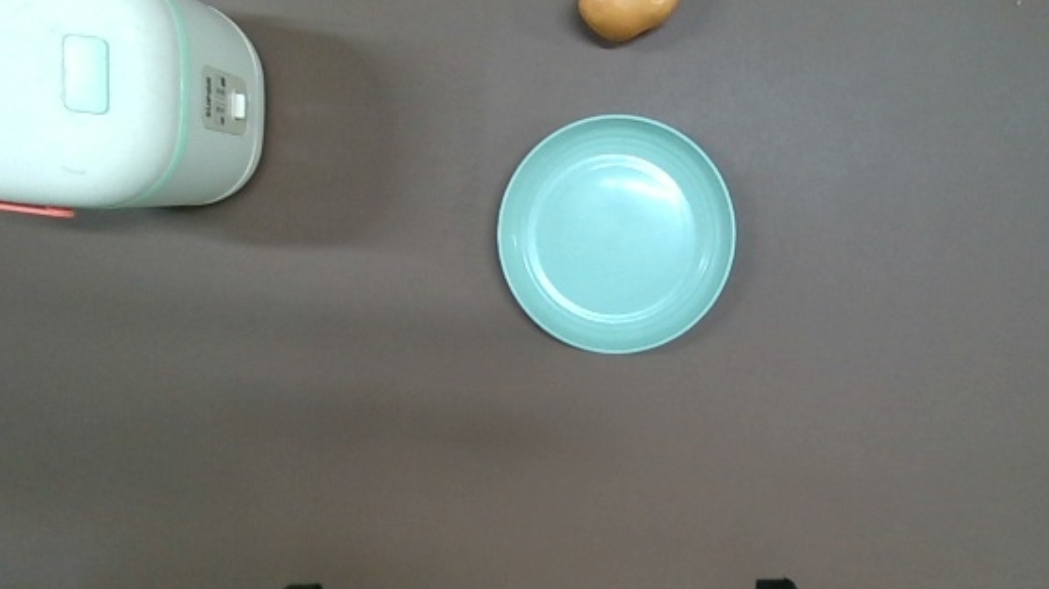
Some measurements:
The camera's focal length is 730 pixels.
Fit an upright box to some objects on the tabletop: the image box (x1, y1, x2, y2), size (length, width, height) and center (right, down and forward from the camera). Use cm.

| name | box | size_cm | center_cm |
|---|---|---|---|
| turquoise plate | [497, 115, 736, 354] | [19.3, 19.3, 1.9] | [7.9, -4.9, 61.7] |

